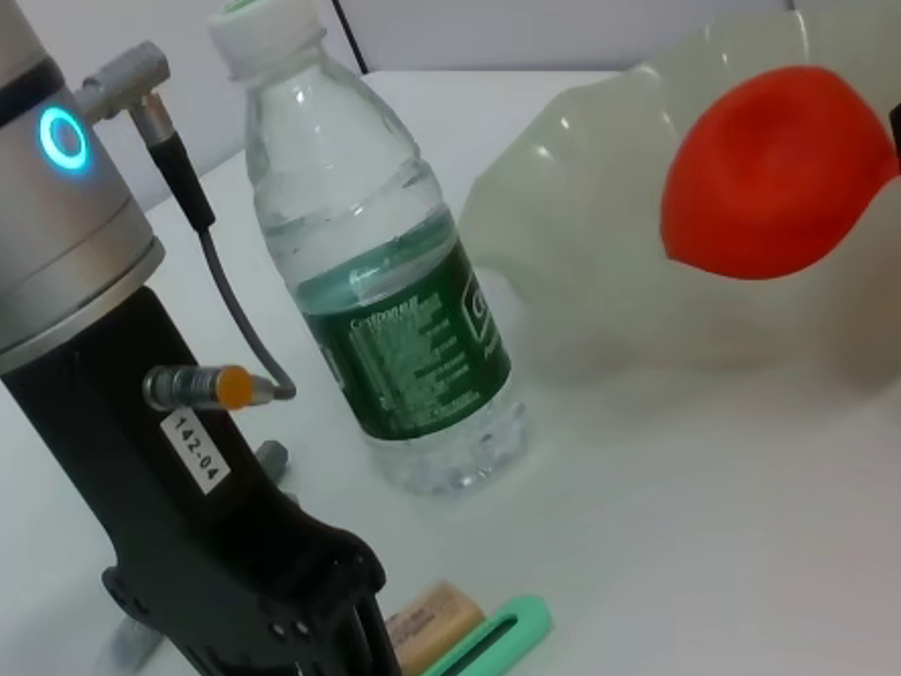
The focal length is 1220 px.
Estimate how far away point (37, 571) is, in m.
0.52
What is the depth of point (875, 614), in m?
0.32
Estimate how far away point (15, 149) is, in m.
0.24
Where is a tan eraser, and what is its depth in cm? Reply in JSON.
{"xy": [443, 616], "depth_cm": 36.3}
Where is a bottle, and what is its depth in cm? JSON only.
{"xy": [358, 226], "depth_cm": 38.8}
